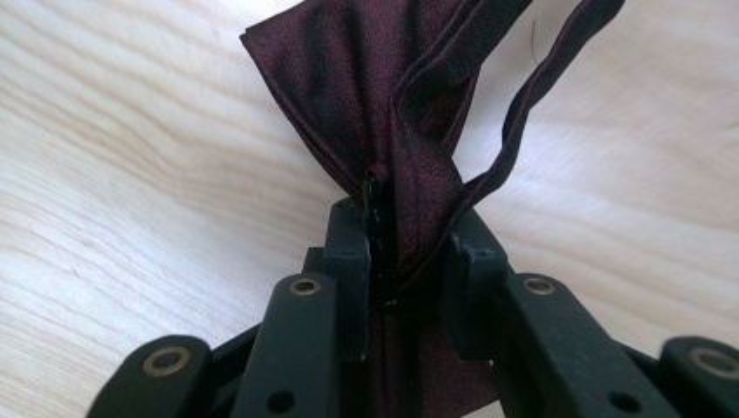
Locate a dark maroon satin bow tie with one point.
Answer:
(384,96)

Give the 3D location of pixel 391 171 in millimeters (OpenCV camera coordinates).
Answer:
(5, -9, 91)

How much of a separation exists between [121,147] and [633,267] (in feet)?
0.56

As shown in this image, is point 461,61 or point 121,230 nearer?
point 461,61

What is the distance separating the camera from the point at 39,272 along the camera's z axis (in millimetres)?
123

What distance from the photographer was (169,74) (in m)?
0.12

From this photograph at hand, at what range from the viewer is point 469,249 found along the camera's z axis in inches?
3.03

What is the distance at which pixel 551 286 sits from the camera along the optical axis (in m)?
0.07

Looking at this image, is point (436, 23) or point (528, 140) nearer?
point (436, 23)

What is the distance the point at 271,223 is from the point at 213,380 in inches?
2.59

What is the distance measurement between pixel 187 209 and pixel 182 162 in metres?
0.01

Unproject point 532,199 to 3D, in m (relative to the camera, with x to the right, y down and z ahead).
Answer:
(0.053, -0.003, 0.121)

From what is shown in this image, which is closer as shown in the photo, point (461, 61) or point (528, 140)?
point (461, 61)

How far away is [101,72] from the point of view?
0.385ft

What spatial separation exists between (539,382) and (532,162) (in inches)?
3.17

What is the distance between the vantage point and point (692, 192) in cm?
12.1

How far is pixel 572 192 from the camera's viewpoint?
0.12 metres

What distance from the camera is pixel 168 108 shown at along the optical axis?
11.8 cm
